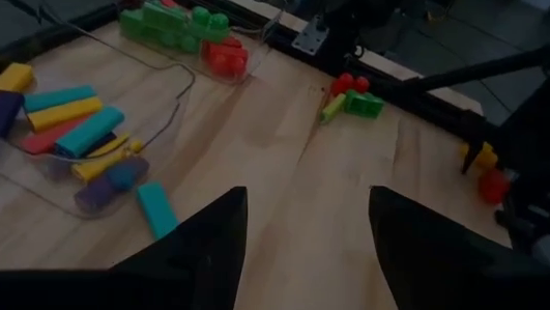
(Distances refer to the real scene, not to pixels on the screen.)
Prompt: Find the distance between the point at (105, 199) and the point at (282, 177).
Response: 208 mm

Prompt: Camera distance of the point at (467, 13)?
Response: 3921 mm

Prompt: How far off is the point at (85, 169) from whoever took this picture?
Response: 347 mm

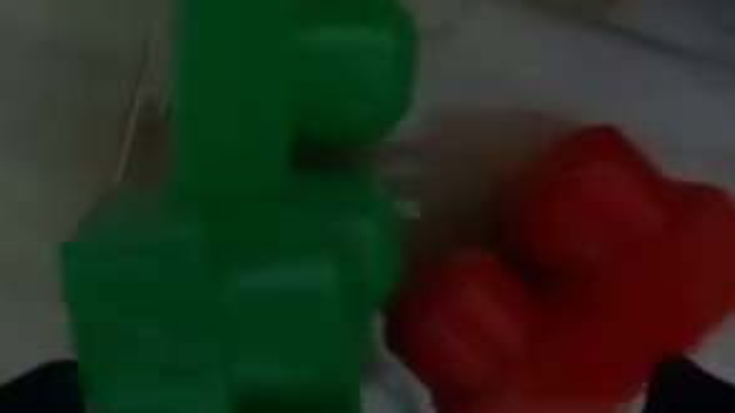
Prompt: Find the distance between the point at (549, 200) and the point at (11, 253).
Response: 107 mm

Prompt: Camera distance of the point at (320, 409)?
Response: 120 mm

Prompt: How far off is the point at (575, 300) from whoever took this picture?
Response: 140 mm

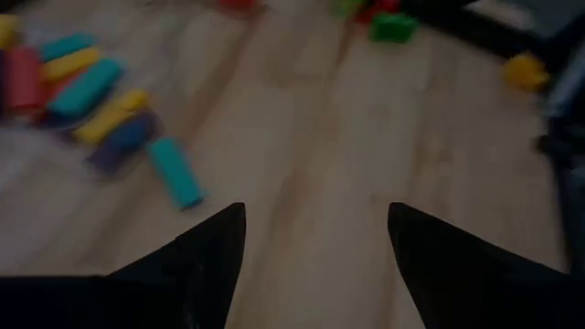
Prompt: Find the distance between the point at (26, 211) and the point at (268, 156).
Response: 224 mm

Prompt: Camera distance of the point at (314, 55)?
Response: 424 mm

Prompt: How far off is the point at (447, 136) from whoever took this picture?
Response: 401 mm

